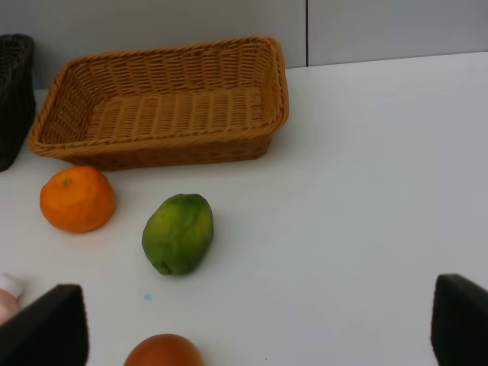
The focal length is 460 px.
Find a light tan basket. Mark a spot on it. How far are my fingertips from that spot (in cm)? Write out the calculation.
Where the fingertips would meet: at (255, 299), depth ~ 12.0 cm
Light tan basket: at (164, 113), depth ~ 63.6 cm
Ahead = object depth - fingertip depth = 63.6 - 12.0 = 51.6 cm
Right of the fingertips ~ -11.4 cm
Down from the fingertips ~ -12.6 cm
Distance = sqrt(ahead**2 + right**2 + down**2) = sqrt(51.6**2 + (-11.4)**2 + (-12.6)**2) = 54.3 cm
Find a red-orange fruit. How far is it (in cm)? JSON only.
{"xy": [162, 351], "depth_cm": 34.9}
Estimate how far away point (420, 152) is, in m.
0.537
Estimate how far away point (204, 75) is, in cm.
65.7
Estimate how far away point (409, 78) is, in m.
0.638
